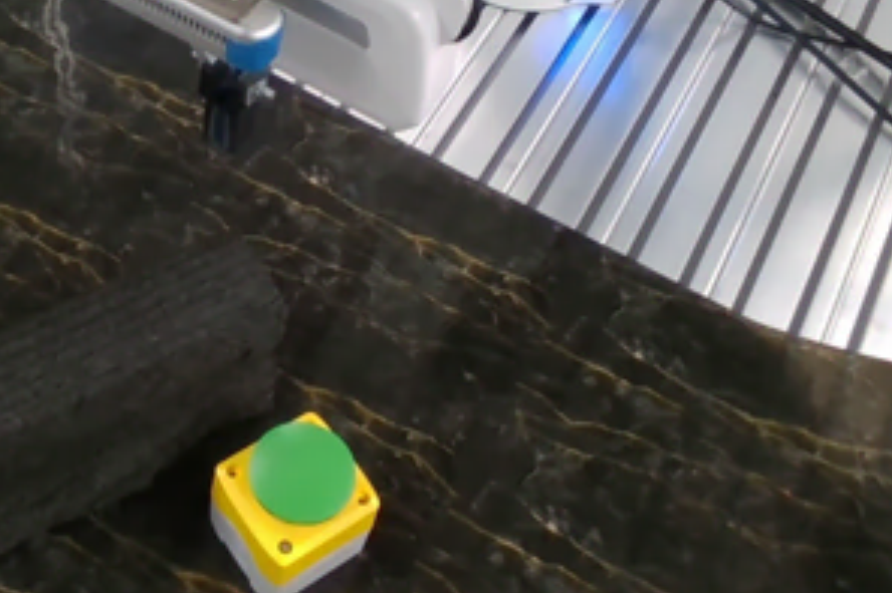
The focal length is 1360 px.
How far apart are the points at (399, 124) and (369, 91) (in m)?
0.019
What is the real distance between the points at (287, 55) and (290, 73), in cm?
1.0
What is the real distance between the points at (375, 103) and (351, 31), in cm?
3.5
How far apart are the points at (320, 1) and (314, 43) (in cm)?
2.5
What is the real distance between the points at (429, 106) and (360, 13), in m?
0.059
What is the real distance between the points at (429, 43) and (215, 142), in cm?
16.6
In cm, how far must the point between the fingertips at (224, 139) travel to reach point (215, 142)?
1.1
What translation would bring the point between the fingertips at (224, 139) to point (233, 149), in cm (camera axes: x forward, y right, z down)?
-1.2, 0.5, 0.5
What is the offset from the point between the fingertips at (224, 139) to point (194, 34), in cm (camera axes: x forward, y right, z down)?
-6.4, -1.0, -4.6
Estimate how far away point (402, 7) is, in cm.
53.3
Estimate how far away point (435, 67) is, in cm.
55.9
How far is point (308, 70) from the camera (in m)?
0.582
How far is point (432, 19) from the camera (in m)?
0.541
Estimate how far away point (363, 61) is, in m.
0.560
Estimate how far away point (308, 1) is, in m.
0.553
